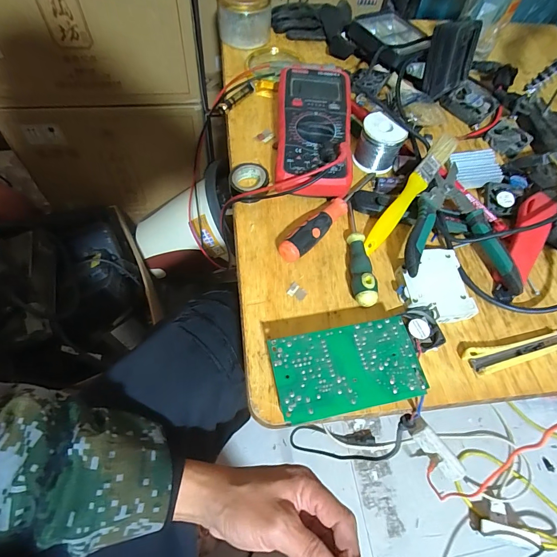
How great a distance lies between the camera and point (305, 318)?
1.113 ft

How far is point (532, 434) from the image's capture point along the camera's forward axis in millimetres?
813

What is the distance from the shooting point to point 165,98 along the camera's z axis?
64.6 centimetres

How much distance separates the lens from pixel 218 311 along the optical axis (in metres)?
0.395

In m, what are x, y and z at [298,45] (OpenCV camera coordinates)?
(0.032, -0.378, 0.563)

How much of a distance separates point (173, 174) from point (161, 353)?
21.87 inches

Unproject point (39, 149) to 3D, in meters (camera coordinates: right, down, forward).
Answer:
(-0.475, -0.256, 0.691)

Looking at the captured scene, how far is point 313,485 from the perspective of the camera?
0.989ft

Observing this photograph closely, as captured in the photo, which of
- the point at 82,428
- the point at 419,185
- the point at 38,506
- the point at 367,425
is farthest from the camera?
the point at 367,425

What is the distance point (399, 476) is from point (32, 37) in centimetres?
104.3

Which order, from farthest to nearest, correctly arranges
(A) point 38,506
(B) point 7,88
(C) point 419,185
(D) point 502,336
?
1. (B) point 7,88
2. (C) point 419,185
3. (D) point 502,336
4. (A) point 38,506

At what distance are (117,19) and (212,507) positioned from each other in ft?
2.408

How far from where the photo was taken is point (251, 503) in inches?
11.01

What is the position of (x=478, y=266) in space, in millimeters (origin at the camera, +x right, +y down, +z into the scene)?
(223, -13, 387)

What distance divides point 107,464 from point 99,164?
2.155 ft

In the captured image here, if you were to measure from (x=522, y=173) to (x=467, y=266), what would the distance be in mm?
169

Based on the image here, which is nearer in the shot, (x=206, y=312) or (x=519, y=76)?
(x=206, y=312)

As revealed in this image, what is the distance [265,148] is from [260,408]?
0.318 m

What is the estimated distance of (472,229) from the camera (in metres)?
0.381

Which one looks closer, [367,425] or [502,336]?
[502,336]

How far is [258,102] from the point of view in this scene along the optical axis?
0.492 metres

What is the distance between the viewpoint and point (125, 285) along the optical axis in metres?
0.702

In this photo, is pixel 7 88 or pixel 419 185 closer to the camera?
pixel 419 185
